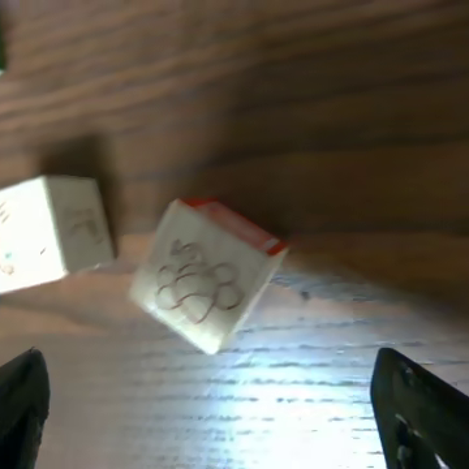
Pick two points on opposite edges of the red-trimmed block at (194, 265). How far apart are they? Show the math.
Real size ≈ 3.2 cm
Edges: (154, 239), (255, 304)
Apparent size = √((255 - 154)² + (304 - 239)²) = 120 px
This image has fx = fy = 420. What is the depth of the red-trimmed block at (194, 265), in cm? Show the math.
Depth = focal length × real size / apparent size = 420 × 3.2 / 120 = 11.2 cm
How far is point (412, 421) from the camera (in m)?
0.078
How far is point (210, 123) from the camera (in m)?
0.136
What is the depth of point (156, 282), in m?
0.114
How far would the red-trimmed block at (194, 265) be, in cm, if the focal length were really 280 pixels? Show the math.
Depth = focal length × real size / apparent size = 280 × 3.2 / 120 = 7.5 cm
